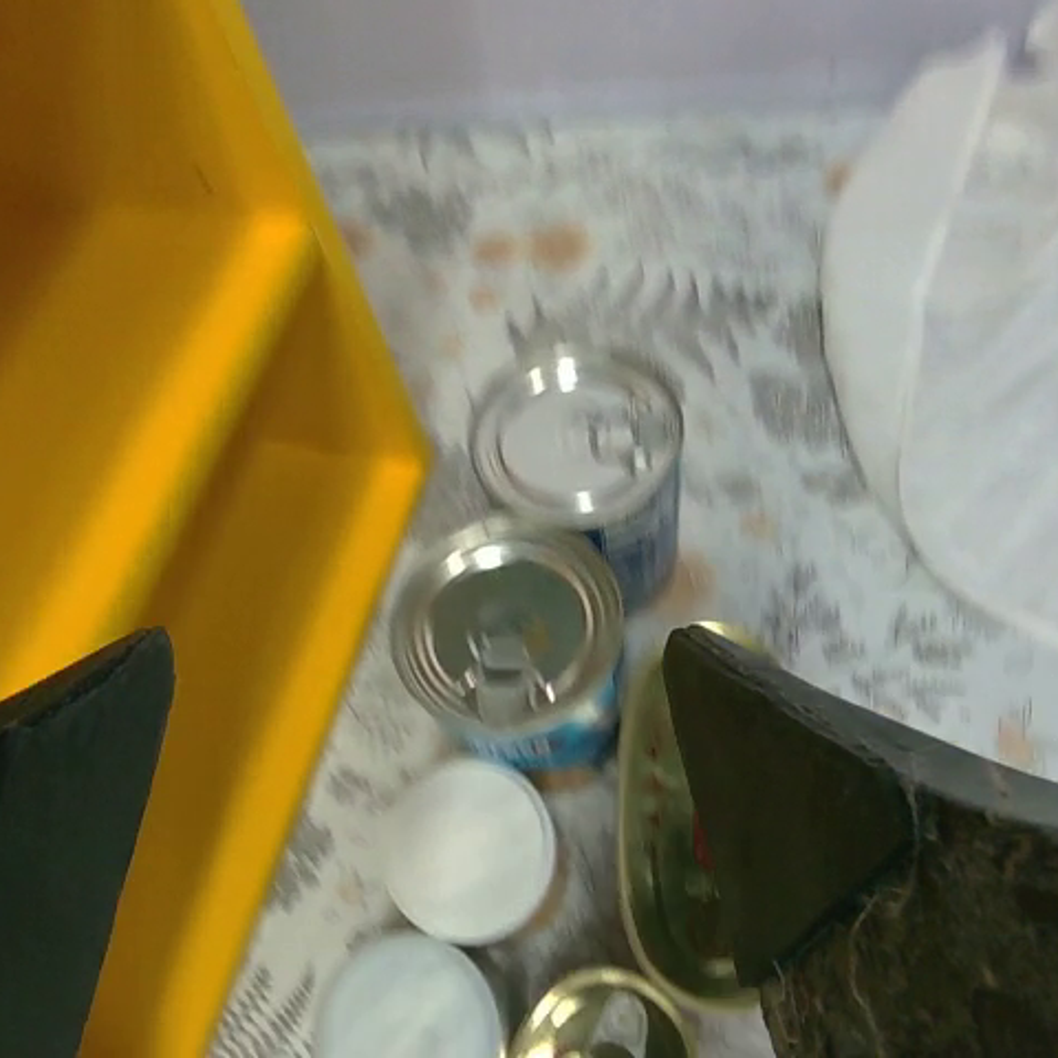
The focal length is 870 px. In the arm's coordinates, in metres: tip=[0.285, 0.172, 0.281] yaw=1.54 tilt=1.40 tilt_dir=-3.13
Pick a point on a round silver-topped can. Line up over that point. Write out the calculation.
Round silver-topped can: at (576, 428)
Spot straight below the gripper: (585, 879)
Gap right in the picture ≈ 0.022 m
Gap up in the picture ≈ 0.156 m
Picture right, in the arm's axes = (cos(yaw), sin(yaw)) = (cos(1.54), sin(1.54)) = (0.031, 1.000)
Picture up, in the arm's axes = (-sin(yaw), cos(yaw)) = (-1.000, 0.031)
Move = gap right · picture right + gap up · picture up = 0.022 · (0.031, 1.000) + 0.156 · (-1.000, 0.031) = (-0.155, 0.027) m
New position = tip + move = (0.285, 0.172) + (-0.155, 0.027) = (0.130, 0.199) m
Distance to move = √((-0.155)² + 0.027²) = 0.157 m
Already lined up (within 0.02 m)? 0.157 ≥ 0.02, so no
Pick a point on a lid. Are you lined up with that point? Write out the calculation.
Lid: at (408, 997)
Spot straight below the gripper: (585, 879)
Gap right in the picture ≈ -0.059 m
Gap up in the picture ≈ -0.047 m
Picture right, in the arm's axes = (cos(yaw), sin(yaw)) = (cos(1.54), sin(1.54)) = (0.031, 1.000)
Picture up, in the arm's axes = (-sin(yaw), cos(yaw)) = (-1.000, 0.031)
Move = gap right · picture right + gap up · picture up = -0.059 · (0.031, 1.000) + (-0.047) · (-1.000, 0.031) = (0.045, -0.060) m
New position = tip + move = (0.285, 0.172) + (0.045, -0.060) = (0.330, 0.112) m
Distance to move = √(0.045² + (-0.060)²) = 0.075 m
Lined up (within 0.02 m)? 0.075 ≥ 0.02, so no
